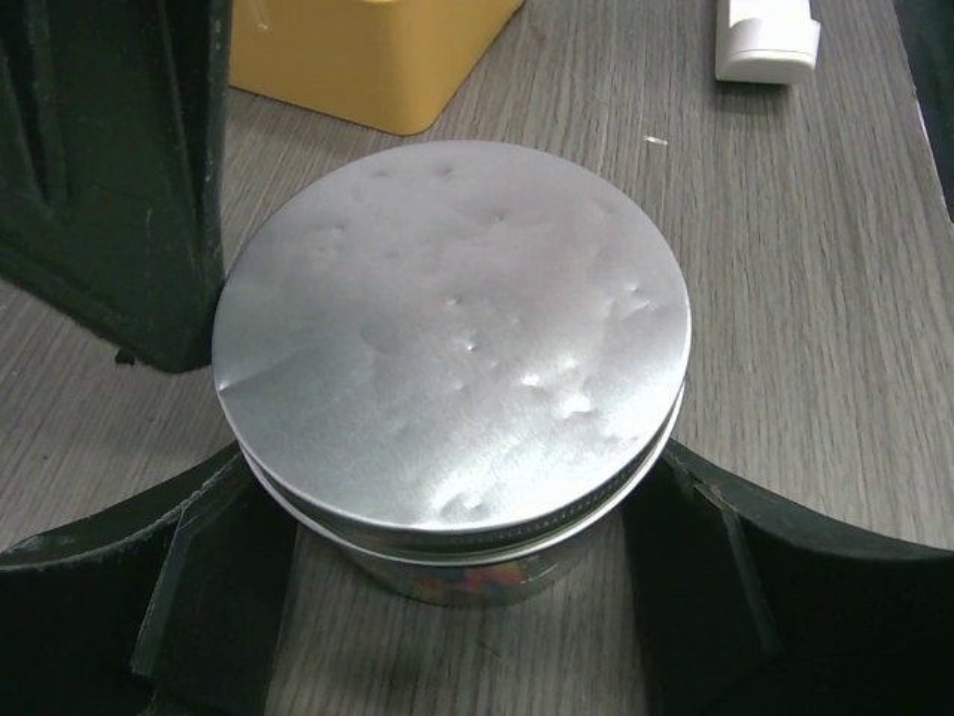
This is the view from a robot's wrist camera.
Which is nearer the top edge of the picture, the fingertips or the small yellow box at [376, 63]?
the small yellow box at [376, 63]
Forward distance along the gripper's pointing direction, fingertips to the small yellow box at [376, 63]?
121 mm
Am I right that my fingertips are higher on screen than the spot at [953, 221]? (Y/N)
N
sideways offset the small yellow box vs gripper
left by 30 mm
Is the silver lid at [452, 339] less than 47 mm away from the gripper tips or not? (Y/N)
N
